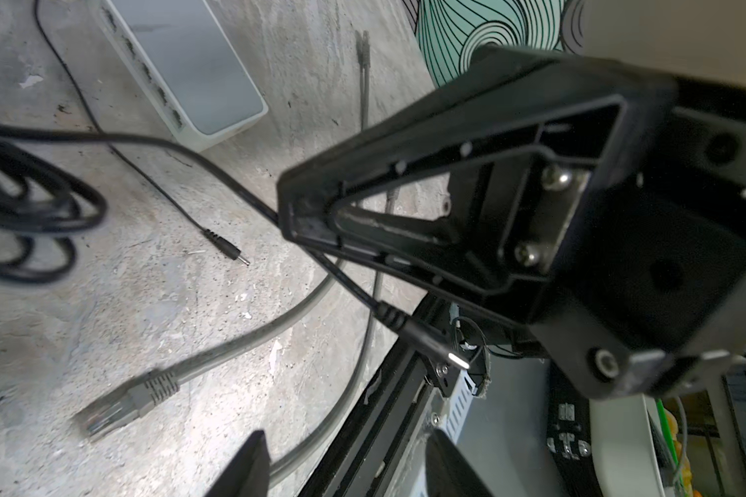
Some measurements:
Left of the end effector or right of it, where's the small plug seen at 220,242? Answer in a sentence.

In this image, the small plug seen at 220,242 sits on the gripper's left.

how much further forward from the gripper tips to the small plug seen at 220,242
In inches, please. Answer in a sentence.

For the fingertips to be even with the small plug seen at 220,242, the arm must advance 5.7 in.

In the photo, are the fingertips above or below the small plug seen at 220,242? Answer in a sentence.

The fingertips appear below the small plug seen at 220,242 in the photo.

